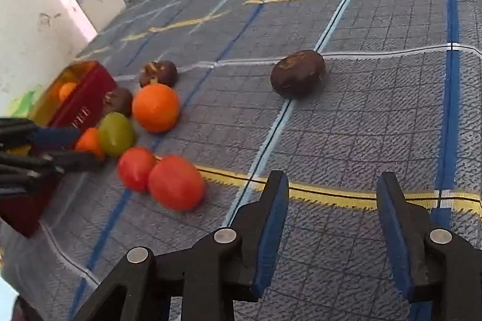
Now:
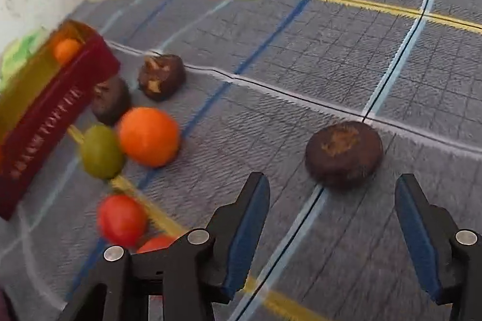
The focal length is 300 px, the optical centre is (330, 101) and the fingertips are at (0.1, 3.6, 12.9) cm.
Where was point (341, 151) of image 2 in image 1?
[293, 65]
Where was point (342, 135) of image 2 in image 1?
[294, 58]
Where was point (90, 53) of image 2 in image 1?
[93, 79]
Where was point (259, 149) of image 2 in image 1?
[240, 95]
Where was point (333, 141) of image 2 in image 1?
[288, 62]
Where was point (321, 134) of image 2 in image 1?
[279, 63]
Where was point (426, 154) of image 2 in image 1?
[360, 64]
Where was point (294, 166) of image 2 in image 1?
[268, 96]
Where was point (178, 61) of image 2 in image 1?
[171, 64]
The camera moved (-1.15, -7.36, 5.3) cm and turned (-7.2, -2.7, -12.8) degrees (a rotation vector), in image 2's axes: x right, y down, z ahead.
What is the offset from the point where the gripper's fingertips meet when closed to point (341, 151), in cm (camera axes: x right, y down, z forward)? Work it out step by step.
Match in image 1: (293, 65)
Lens distortion: small
With the camera's turn undone = (293, 65) rotated by (7.2, 2.7, 12.8) degrees = (320, 21)
Shift in y = 21 - 151 = -130 px
Pixels from centre = 21 - 101 = -80 px
Depth = (focal length * move down - pixels from centre * move ahead) / shift = (300 * (-7.36) - (-80) * 5.3) / (-130) = (-2208 - (-424)) / (-130) = -1784 / (-130) = 13.7 cm
Right of the camera = (x - centre x) * depth / focal length = (341 - 330) * 13.7 / 300 = 0.5 cm
Down from the camera = (y - centre y) * depth / focal length = (151 - 101) * 13.7 / 300 = 2.3 cm
From the fingertips = (right, down, depth) - fingertips = (0.5, 2.3, 13.7) - (0.1, 3.6, 12.9) = (0.4, -1.3, 0.8) cm
Is that point where the fingertips would close? maybe
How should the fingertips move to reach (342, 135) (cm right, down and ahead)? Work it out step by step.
Match in image 1: (294, 58)
Lens distortion: small
With the camera's turn undone = (294, 58) rotated by (7.2, 2.7, 12.8) degrees = (322, 14)
Shift in y = 14 - 135 = -121 px
Pixels from centre = 14 - 101 = -87 px
Depth = (focal length * move down - pixels from centre * move ahead) / shift = (300 * (-7.36) - (-87) * 5.3) / (-121) = (-2208 - (-461.1)) / (-121) = -1746.9 / (-121) = 14.4 cm
Right of the camera = (x - centre x) * depth / focal length = (342 - 330) * 14.4 / 300 = 0.6 cm
Down from the camera = (y - centre y) * depth / focal length = (135 - 101) * 14.4 / 300 = 1.6 cm
From the fingertips = (right, down, depth) - fingertips = (0.6, 1.6, 14.4) - (0.1, 3.6, 12.9) = (0.5, -2.0, 1.5) cm
Is that point where the fingertips would close? no
